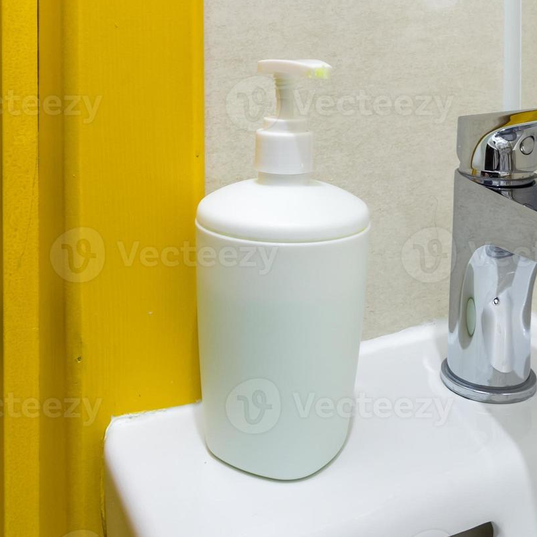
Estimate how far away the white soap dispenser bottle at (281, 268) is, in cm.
36.1
